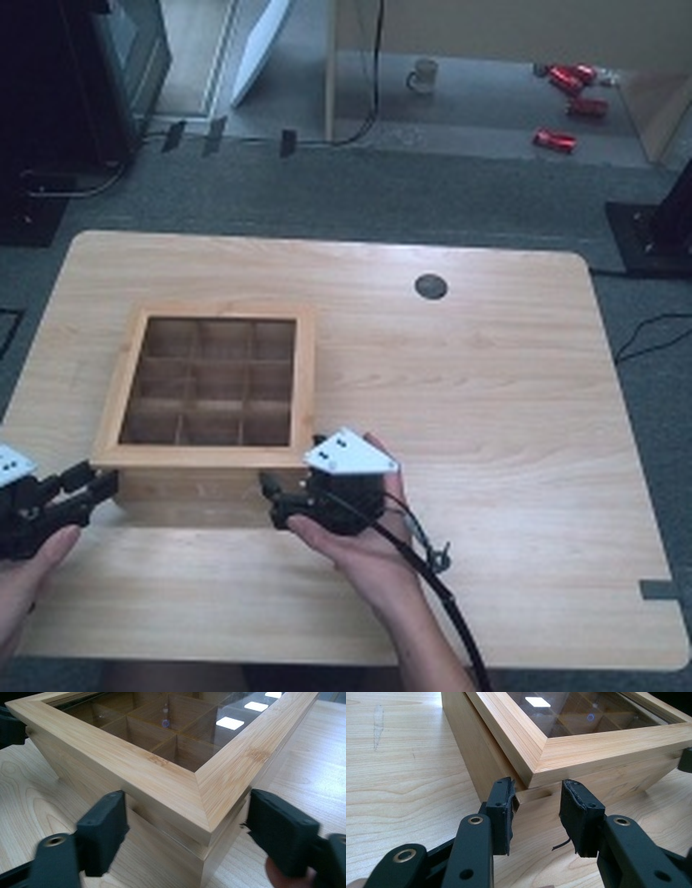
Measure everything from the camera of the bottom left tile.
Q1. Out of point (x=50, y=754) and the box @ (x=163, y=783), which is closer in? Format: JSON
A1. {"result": "box @ (x=163, y=783)"}

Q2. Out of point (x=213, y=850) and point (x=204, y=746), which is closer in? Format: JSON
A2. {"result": "point (x=213, y=850)"}

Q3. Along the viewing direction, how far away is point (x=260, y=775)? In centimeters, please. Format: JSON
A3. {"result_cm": 9.1}

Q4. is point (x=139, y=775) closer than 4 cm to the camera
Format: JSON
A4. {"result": false}

